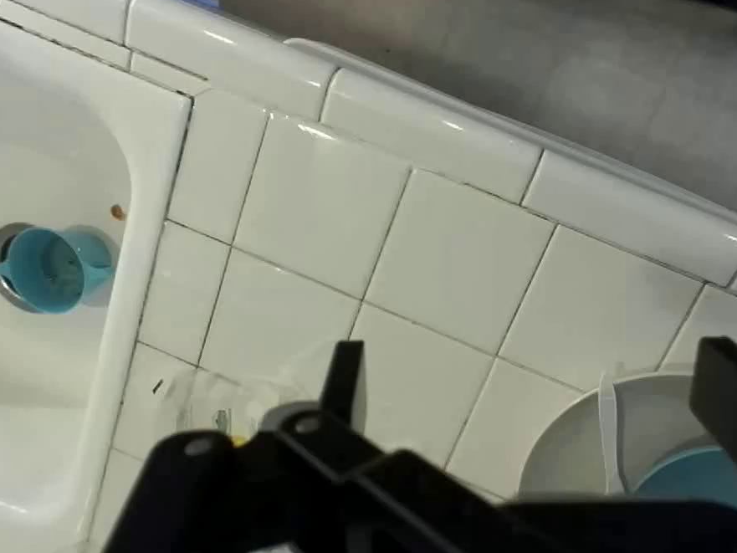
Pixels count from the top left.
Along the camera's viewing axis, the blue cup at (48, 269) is 55 centimeters out.
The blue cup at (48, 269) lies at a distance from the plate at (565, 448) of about 45 centimeters.
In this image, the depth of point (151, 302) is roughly 52 centimeters.
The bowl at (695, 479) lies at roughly 43 centimeters from the camera.
